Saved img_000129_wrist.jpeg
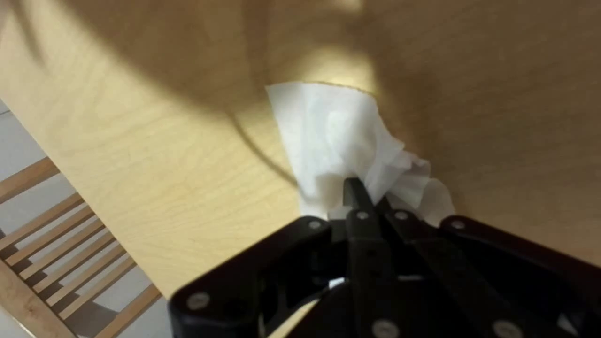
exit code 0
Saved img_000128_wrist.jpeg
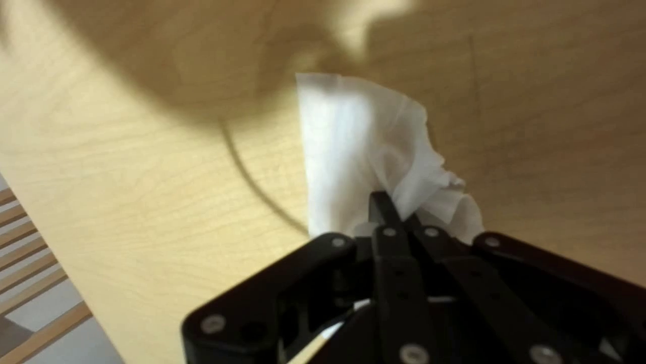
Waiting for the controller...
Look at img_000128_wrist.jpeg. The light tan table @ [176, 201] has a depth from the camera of 27.4 cm.
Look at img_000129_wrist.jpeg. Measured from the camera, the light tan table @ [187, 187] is 28.1 cm away.
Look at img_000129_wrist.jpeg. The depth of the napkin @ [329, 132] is 16.2 cm.
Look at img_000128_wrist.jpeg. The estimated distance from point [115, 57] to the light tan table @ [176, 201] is 10.4 cm.
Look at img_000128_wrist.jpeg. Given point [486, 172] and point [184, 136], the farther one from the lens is point [184, 136].
